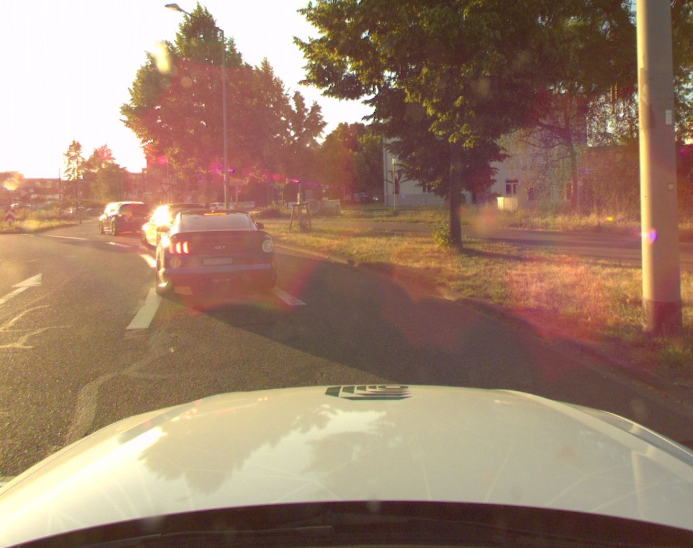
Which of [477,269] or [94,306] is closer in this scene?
[94,306]

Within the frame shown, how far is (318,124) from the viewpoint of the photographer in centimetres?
2025

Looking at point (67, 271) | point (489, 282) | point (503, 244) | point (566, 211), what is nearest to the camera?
point (489, 282)

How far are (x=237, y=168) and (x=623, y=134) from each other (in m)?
20.8

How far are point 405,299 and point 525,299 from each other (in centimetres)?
163

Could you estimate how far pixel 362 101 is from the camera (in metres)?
14.2

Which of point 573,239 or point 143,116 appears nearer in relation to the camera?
point 573,239

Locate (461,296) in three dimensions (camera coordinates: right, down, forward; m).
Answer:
(1.67, 0.30, 7.46)

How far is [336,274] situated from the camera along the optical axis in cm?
966

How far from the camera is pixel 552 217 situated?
18.0 metres

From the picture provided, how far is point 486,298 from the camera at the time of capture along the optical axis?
6.80m

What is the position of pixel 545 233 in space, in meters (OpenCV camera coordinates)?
(6.32, -1.29, 15.94)

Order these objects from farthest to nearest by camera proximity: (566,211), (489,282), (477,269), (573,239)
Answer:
(566,211) > (573,239) > (477,269) > (489,282)

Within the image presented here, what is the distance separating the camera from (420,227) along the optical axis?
20755 mm

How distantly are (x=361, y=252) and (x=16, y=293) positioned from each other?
670 centimetres

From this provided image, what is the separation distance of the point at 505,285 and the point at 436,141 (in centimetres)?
1777

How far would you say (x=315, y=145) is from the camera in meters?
20.4

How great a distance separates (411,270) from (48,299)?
225 inches

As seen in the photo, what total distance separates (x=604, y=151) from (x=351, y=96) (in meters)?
16.5

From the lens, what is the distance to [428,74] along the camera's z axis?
32.7ft

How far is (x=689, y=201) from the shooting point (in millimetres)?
20376

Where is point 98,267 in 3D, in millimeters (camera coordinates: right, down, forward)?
(-5316, -163, 11178)

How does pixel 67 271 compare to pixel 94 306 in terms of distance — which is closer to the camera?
pixel 94 306
